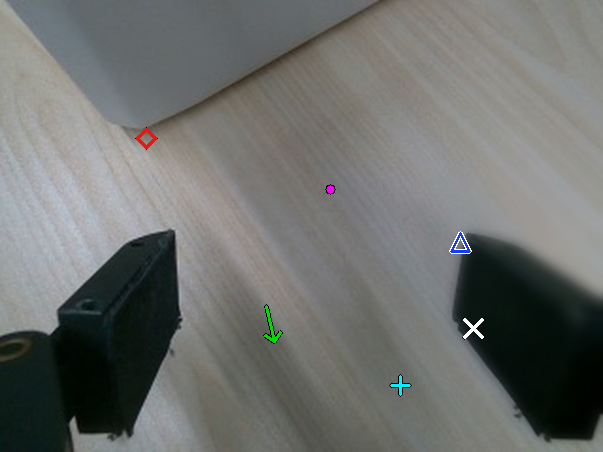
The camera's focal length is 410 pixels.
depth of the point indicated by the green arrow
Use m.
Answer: 0.127 m
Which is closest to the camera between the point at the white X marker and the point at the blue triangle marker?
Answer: The point at the white X marker
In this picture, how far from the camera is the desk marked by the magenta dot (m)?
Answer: 0.141 m
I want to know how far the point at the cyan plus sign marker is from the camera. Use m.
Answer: 0.127 m
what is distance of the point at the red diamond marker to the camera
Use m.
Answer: 0.140 m
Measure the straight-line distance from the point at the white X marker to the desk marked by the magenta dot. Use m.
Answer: 0.065 m
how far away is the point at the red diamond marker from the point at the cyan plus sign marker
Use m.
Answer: 0.117 m
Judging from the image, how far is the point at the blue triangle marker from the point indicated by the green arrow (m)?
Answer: 0.070 m
